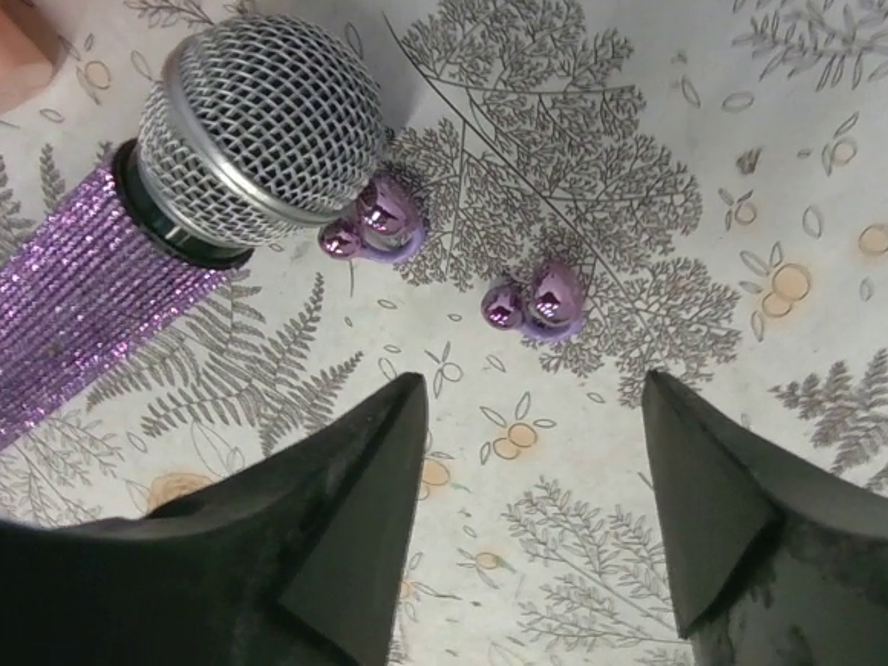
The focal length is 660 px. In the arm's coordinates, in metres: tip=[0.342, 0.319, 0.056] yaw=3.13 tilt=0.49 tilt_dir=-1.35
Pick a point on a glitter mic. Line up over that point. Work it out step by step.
Glitter mic: at (245, 167)
Going straight down, the gripper lands at: (550, 321)
Offset right in the image ~ -0.061 m
Offset up in the image ~ 0.048 m
Image right, in the arm's axes = (cos(yaw), sin(yaw)) = (cos(3.13), sin(3.13)) = (-1.000, 0.012)
Image up, in the arm's axes = (-sin(yaw), cos(yaw)) = (-0.012, -1.000)
Move = offset right * image right + offset up * image up = -0.061 * (-1.000, 0.012) + 0.048 * (-0.012, -1.000) = (0.060, -0.049) m
Goal = tip + move = (0.342, 0.319) + (0.060, -0.049) = (0.402, 0.270) m
Length of the move = sqrt(0.060**2 + (-0.049)**2) = 0.077 m
Lined up before the move (within 0.02 m)? 0.077 >= 0.02, so no
